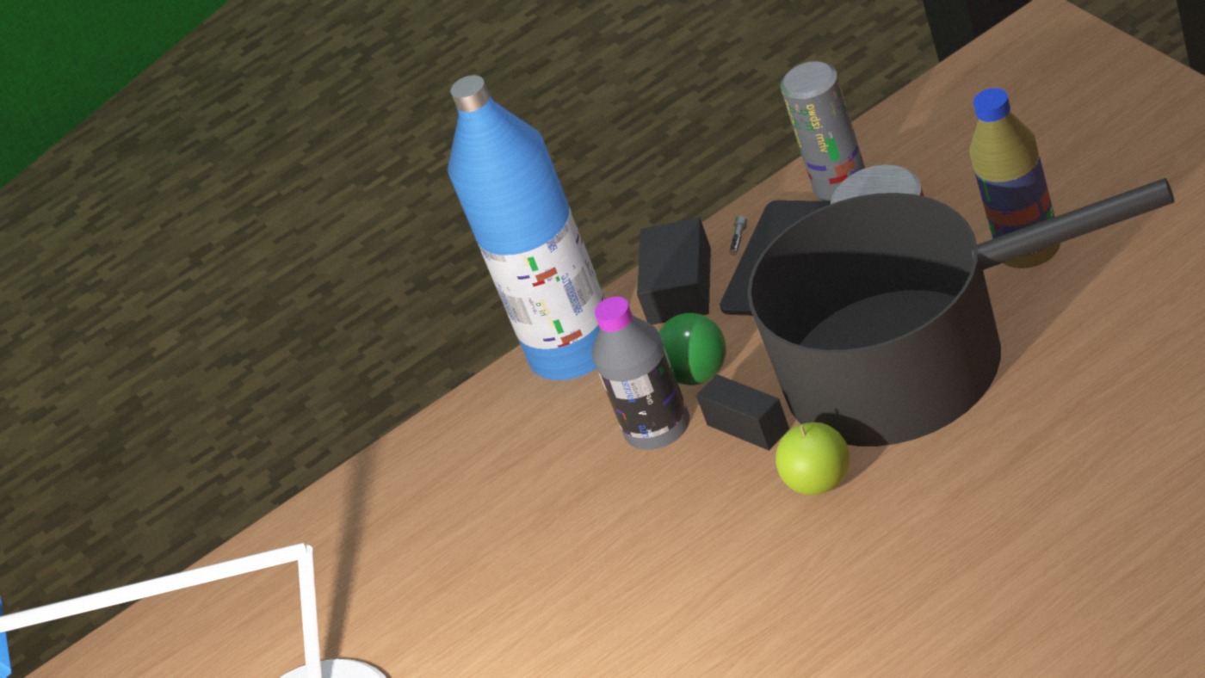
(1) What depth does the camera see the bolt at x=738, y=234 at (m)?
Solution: 2.72m
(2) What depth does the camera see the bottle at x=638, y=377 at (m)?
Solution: 2.50m
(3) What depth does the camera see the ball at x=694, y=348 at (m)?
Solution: 2.55m
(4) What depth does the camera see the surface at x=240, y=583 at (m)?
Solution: 2.58m
